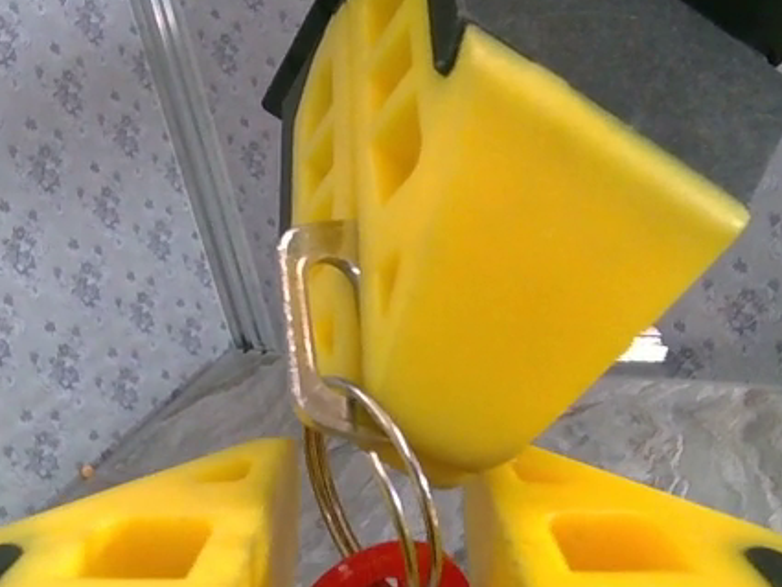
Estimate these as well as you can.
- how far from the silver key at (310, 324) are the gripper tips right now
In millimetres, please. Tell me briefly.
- Straight-line range from the fingertips to the silver key at (310, 324): 27 millimetres.
